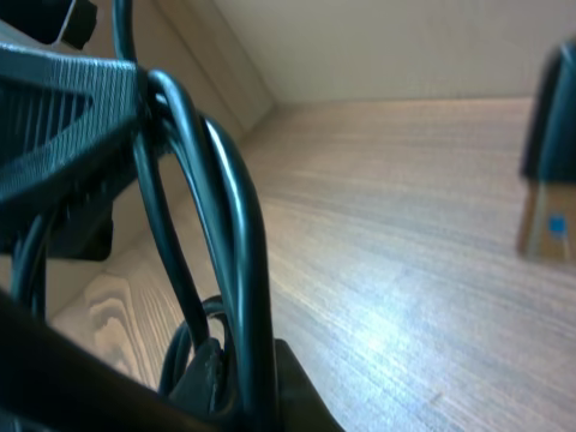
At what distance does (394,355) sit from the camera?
1.183 ft

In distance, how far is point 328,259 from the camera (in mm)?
494

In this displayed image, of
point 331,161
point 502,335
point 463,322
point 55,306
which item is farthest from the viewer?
point 55,306

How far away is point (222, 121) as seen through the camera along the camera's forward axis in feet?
3.01

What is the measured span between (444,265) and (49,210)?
1.219 ft

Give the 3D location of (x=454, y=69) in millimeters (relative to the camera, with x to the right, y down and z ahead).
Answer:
(230, -205, 565)

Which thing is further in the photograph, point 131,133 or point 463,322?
point 463,322

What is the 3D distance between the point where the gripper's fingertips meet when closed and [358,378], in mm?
300

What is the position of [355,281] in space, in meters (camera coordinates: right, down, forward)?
(0.074, 0.073, 0.446)

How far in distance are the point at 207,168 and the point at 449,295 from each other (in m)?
0.34

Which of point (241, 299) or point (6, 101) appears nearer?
point (241, 299)

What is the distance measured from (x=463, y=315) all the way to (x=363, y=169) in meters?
0.29

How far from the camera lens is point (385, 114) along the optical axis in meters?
0.67

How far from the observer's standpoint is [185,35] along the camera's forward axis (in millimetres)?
828

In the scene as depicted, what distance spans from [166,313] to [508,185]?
1.603 ft

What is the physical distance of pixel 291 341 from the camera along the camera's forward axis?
43.1cm

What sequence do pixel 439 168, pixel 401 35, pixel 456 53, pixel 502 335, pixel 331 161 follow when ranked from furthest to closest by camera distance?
pixel 331 161 → pixel 401 35 → pixel 456 53 → pixel 439 168 → pixel 502 335

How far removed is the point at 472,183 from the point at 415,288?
0.15m

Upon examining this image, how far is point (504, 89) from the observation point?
1.756 feet

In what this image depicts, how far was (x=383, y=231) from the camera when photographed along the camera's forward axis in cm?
47.9

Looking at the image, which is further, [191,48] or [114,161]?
[191,48]

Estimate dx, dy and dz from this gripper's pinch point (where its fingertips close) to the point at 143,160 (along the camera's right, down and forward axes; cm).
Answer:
(-2.9, -4.9, 0.6)

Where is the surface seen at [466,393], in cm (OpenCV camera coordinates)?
(13.5, 13.6, 31.1)

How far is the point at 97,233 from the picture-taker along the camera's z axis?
0.507ft

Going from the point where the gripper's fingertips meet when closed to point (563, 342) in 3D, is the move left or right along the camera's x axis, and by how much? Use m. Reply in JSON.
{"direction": "right", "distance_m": 0.210}

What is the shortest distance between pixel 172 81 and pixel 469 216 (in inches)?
15.85

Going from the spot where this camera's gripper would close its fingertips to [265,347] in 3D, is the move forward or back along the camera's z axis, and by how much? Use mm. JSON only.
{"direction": "back", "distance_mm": 19}
